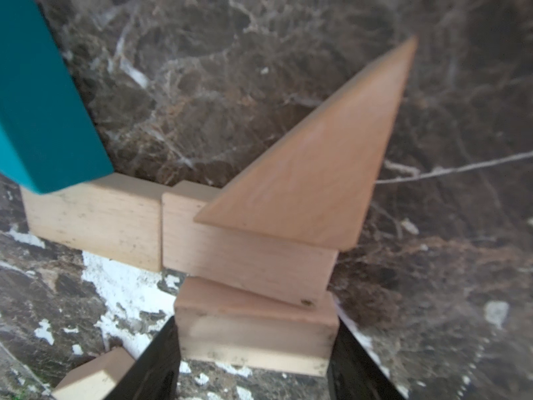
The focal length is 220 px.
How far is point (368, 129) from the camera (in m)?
0.043
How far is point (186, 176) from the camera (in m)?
0.088
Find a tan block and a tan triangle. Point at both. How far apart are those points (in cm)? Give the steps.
Tan block: pixel (257, 342), depth ≈ 8.3 cm
Tan triangle: pixel (308, 166), depth ≈ 4.8 cm
Gap across the image ≈ 5.7 cm
Depth gap = 8.3 - 4.8 = 3.5 cm
Straight-line distance = √(gap across the image² + depth gap²) = √(5.7² + 3.5²) = 6.7 cm
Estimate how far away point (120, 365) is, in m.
0.128
